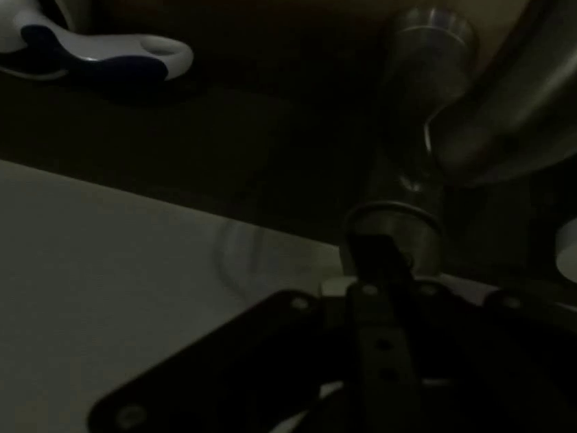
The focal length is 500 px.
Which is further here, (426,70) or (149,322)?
(149,322)

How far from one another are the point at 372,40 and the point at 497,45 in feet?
0.247

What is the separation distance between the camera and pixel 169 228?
36.1 cm

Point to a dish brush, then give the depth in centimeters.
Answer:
(101, 51), 32.4 centimeters

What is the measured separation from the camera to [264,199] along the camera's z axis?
1.198ft

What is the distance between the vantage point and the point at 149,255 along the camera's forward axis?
1.153ft

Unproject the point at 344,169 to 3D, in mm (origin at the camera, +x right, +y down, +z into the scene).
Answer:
(41, -35, 372)

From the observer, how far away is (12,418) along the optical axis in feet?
0.995

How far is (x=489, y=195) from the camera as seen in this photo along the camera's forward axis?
1.168 ft

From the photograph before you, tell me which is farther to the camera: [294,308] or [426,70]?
[426,70]

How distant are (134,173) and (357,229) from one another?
201mm

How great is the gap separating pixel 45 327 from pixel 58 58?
177 millimetres

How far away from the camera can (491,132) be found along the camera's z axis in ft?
0.429

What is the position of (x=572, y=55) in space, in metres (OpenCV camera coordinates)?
(0.056, -0.032, 0.100)

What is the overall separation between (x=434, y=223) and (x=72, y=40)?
0.254m

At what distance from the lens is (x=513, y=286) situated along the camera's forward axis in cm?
34.2

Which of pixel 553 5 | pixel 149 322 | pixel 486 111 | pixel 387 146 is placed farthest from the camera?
pixel 149 322

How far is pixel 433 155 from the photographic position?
0.541 ft
